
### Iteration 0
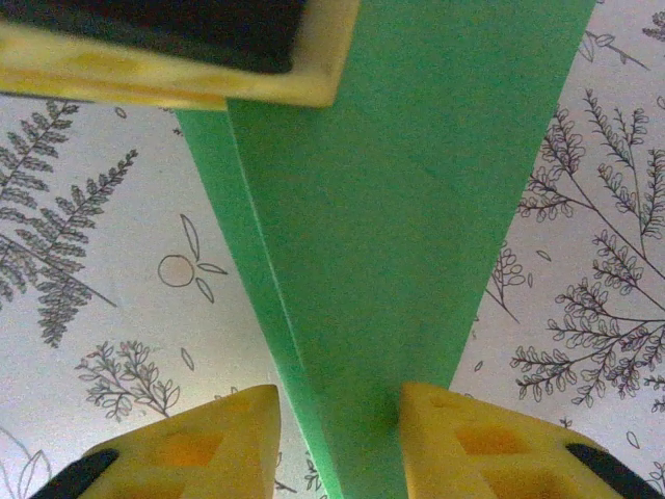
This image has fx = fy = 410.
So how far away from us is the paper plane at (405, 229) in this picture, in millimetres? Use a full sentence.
The paper plane at (405, 229) lies at roughly 89 mm from the camera.

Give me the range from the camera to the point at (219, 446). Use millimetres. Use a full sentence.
The distance from the camera to the point at (219, 446) is 65 mm.

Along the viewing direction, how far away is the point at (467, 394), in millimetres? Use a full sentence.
The distance from the camera to the point at (467, 394) is 108 mm.


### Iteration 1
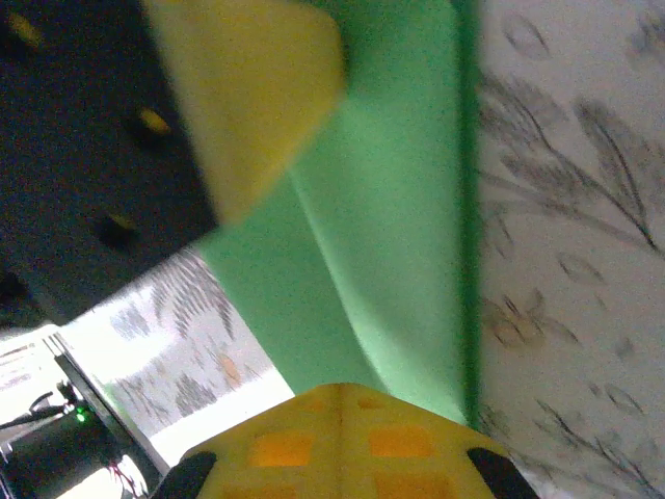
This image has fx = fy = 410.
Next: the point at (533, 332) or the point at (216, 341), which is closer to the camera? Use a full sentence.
The nearer to the camera, of the point at (533, 332) and the point at (216, 341), is the point at (533, 332).

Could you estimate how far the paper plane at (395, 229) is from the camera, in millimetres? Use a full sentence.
As far as I can tell, the paper plane at (395, 229) is 84 mm from the camera.

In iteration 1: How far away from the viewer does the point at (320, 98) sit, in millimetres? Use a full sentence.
The distance between the camera and the point at (320, 98) comes out to 75 mm.

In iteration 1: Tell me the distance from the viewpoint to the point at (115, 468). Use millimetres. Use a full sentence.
The camera is separated from the point at (115, 468) by 357 mm.

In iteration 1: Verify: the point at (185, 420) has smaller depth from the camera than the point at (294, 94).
No

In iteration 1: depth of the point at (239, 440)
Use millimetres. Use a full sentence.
From the lens, the point at (239, 440) is about 66 mm away.

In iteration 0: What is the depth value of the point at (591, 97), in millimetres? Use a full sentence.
The camera sees the point at (591, 97) at a depth of 117 mm.

